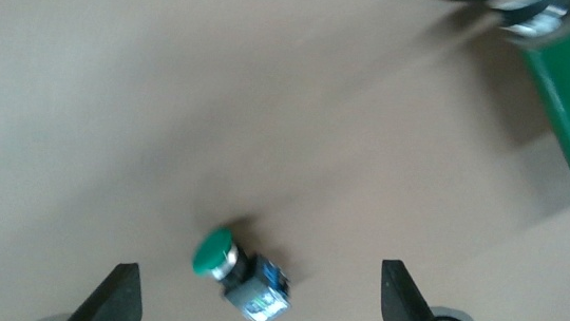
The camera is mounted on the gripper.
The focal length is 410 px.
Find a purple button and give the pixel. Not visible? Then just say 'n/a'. n/a
Locate a green-capped button and estimate the distance from the camera (cm). Not visible? Then just say 'n/a'. <242, 274>, 30.8 centimeters
